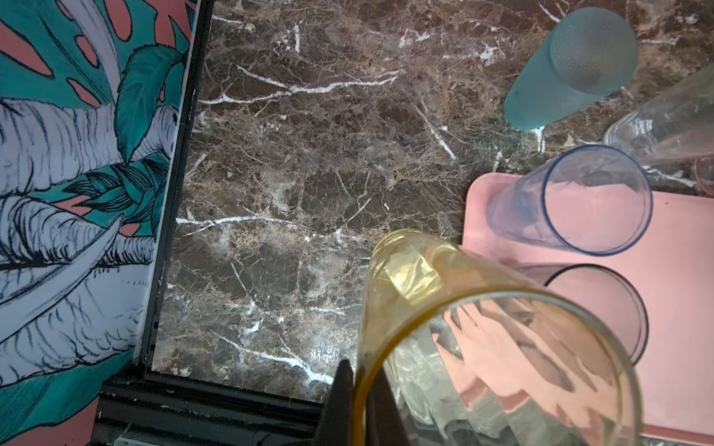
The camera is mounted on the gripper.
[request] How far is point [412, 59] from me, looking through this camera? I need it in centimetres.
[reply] roughly 37.3 centimetres
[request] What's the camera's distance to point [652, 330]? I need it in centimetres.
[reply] roughly 33.6 centimetres
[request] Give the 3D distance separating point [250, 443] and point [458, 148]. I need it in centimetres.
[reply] roughly 44.7 centimetres
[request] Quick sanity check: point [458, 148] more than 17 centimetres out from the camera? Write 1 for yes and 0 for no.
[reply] 1
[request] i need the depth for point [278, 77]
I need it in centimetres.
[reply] roughly 38.4 centimetres
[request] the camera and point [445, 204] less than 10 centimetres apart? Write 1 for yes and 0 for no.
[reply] 0
